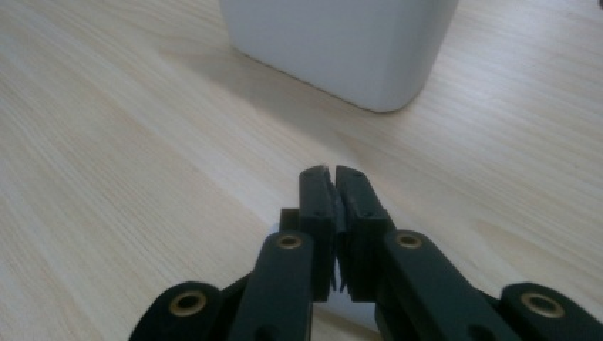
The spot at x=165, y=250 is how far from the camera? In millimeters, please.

Roughly 151 millimeters

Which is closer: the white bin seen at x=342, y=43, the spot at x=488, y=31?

The white bin seen at x=342, y=43

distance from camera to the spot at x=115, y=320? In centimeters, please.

Roughly 13.4 centimeters

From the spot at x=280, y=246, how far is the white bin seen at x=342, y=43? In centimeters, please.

Roughly 12.9 centimeters

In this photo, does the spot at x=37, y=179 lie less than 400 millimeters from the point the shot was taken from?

Yes

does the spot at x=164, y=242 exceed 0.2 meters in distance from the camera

No

